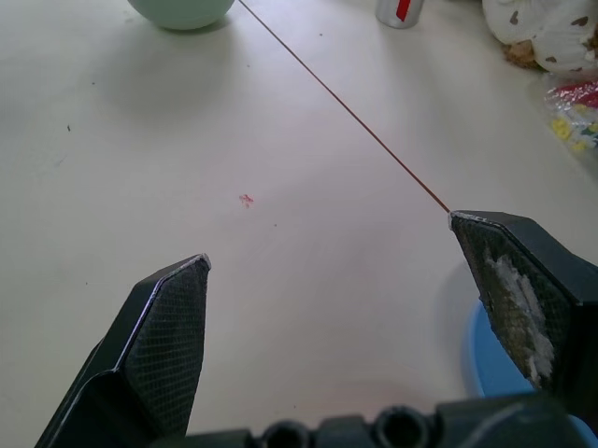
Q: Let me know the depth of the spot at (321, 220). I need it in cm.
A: It's about 29.2 cm away.
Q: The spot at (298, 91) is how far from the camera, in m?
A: 0.361 m, roughly.
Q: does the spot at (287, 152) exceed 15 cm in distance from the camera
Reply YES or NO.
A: YES.
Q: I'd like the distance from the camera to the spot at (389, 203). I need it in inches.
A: Estimated at 12.3 in.
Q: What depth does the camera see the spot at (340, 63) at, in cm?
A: Somewhere near 39.3 cm.
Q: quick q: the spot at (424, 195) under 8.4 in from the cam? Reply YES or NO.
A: NO.
